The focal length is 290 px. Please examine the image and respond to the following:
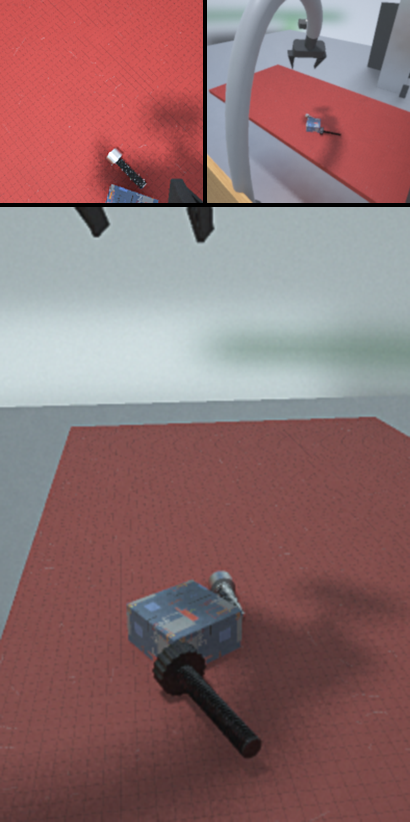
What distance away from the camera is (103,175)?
466 mm

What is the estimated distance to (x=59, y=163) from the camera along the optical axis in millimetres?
470

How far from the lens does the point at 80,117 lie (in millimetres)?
492

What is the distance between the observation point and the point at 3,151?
475 mm

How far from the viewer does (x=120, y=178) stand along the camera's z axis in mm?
466

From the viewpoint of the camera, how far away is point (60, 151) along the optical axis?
0.476 meters
